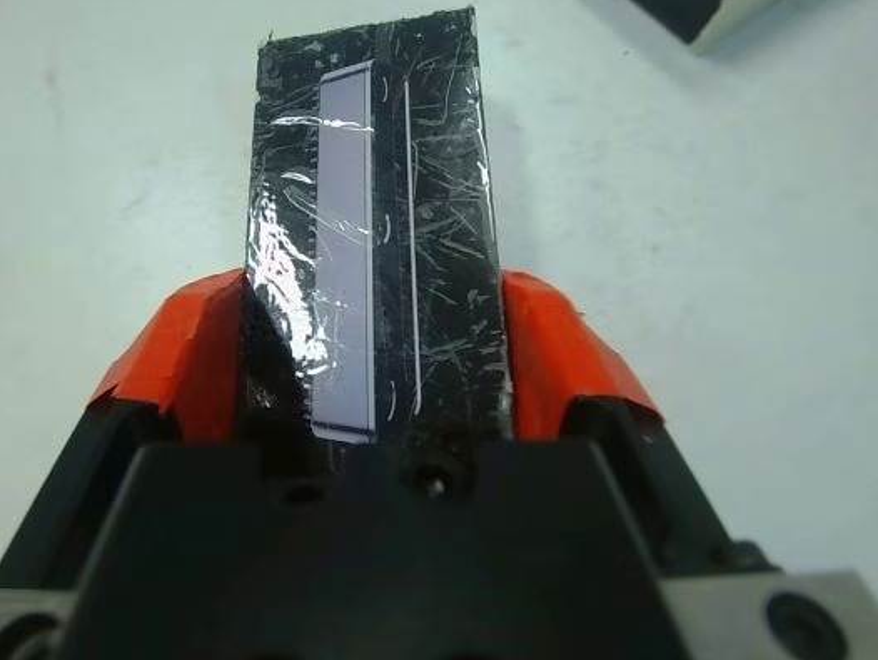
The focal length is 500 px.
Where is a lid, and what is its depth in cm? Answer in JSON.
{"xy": [369, 231], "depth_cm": 11.4}
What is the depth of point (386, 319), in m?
0.107
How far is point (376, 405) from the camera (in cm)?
10.2
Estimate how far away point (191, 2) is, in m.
0.170
